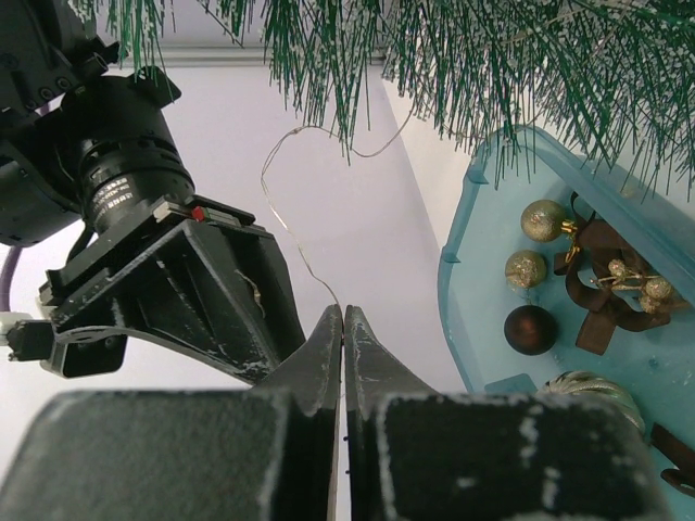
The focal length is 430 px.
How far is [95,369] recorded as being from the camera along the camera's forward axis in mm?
265

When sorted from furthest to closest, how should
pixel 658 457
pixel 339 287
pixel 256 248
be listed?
pixel 339 287 > pixel 658 457 > pixel 256 248

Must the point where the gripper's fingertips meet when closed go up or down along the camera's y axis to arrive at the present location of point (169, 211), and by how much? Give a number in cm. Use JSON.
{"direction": "up", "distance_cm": 4.2}

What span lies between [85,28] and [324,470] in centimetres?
26.9

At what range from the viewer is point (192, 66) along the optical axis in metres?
0.80

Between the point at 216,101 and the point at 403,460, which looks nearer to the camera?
the point at 403,460

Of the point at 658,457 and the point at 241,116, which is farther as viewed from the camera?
the point at 241,116

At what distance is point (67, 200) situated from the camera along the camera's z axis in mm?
248

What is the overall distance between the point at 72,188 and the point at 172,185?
70 mm

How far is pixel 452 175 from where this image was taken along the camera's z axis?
1.981ft

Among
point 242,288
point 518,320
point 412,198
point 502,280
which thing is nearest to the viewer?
point 242,288

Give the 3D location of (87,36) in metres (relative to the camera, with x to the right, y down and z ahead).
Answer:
(-0.144, -0.125, 0.230)

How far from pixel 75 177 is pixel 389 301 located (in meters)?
0.45

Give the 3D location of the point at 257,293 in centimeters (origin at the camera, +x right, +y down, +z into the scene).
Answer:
(-4.5, 1.4, 20.6)

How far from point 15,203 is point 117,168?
73mm

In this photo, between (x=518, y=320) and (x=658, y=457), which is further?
(x=518, y=320)

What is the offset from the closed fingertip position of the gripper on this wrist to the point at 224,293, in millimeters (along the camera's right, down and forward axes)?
(-55, -4, 41)

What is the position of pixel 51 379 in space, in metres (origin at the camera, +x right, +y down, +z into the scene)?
(-0.359, 0.139, 0.504)

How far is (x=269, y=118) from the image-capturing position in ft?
2.51

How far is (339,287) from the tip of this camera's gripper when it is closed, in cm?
47.7

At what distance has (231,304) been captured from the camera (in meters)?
0.19

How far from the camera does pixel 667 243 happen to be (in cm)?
20.6

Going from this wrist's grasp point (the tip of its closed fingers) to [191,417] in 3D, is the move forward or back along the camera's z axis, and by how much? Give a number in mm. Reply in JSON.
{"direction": "back", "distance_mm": 116}

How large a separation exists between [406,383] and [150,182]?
0.647 ft

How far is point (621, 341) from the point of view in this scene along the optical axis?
0.33m

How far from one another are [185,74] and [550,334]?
762mm

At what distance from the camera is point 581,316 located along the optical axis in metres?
0.37
